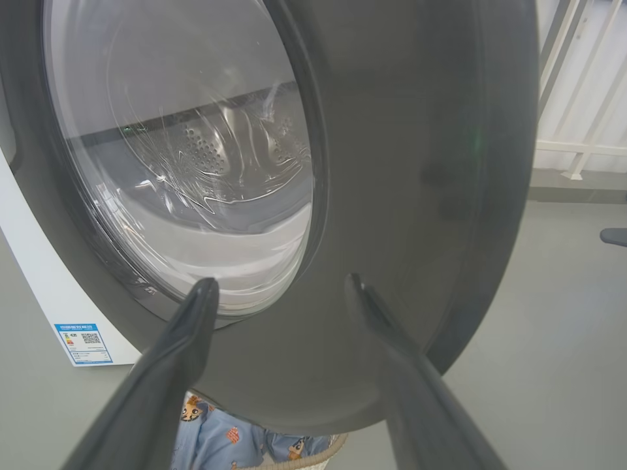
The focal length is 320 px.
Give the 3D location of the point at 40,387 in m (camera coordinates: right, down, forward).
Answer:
(-0.473, 0.266, 0.516)

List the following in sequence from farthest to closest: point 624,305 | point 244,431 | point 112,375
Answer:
point 624,305 → point 112,375 → point 244,431

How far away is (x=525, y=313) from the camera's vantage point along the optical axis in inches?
32.50

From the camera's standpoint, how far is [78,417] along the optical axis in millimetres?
487

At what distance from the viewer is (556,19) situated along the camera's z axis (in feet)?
3.608

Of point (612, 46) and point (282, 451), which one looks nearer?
point (282, 451)

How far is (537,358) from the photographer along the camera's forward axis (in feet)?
2.324

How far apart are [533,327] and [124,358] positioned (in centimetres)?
88.2

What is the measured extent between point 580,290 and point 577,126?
78.1cm

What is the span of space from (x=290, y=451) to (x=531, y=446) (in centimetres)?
40.7

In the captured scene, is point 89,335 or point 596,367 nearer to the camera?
point 89,335

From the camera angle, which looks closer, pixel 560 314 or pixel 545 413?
pixel 545 413

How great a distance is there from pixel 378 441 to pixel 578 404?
41.0 centimetres

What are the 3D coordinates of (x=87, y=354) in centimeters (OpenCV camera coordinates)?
(-38.9, 20.8, 52.5)

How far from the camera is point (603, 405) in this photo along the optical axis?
0.627 m

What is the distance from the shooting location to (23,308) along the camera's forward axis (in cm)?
64.8

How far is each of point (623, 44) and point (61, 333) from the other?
1.852 m

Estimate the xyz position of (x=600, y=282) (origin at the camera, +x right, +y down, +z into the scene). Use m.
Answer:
(0.835, 0.140, 0.971)

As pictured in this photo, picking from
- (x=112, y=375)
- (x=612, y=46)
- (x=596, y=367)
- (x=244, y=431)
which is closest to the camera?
(x=244, y=431)

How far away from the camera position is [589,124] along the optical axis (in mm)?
1317

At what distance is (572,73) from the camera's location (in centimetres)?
120.2

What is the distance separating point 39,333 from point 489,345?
939mm

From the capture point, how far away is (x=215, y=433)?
409mm
